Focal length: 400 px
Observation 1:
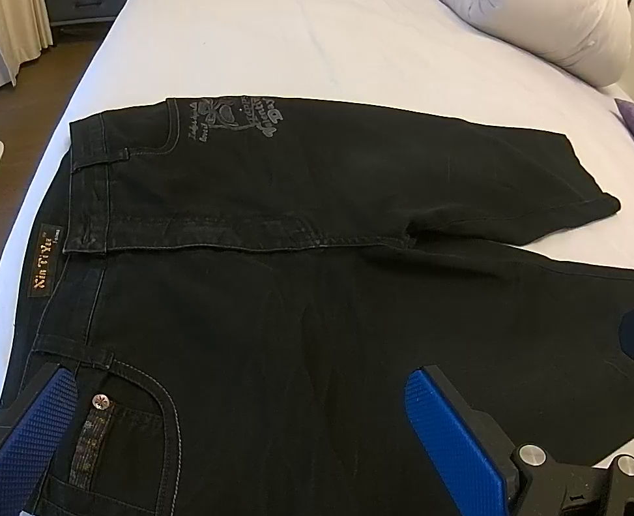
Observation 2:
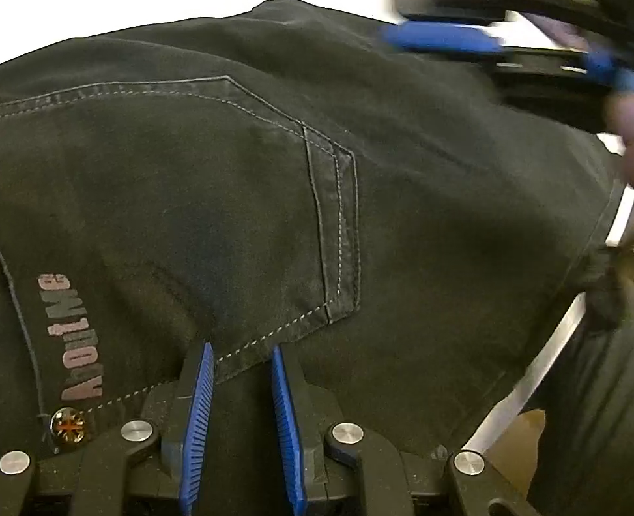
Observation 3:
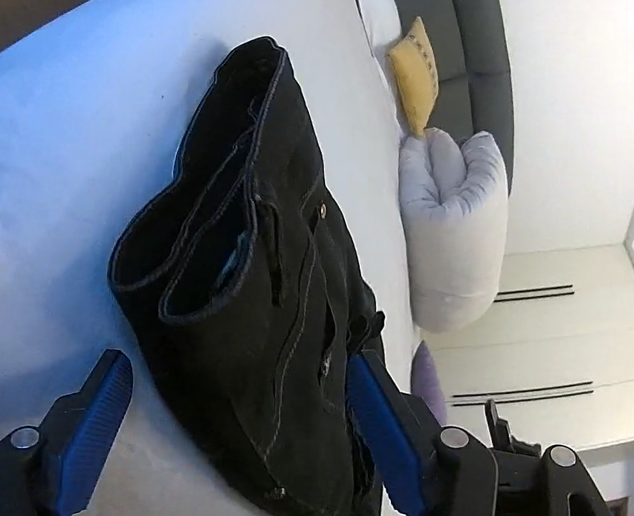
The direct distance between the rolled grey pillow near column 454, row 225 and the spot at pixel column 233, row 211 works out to 128 centimetres.
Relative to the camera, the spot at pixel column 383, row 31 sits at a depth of 136 centimetres.
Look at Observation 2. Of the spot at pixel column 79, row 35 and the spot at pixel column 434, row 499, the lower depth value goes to the spot at pixel column 434, row 499.
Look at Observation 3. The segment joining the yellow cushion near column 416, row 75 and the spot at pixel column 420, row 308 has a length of 91 centimetres.
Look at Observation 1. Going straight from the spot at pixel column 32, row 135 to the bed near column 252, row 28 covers 91 centimetres.
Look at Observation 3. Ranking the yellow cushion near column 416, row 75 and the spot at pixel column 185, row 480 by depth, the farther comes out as the yellow cushion near column 416, row 75.
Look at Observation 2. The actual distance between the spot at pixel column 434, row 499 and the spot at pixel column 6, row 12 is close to 32 centimetres.
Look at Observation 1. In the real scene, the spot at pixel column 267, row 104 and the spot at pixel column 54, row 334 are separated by 33 centimetres, point to point.
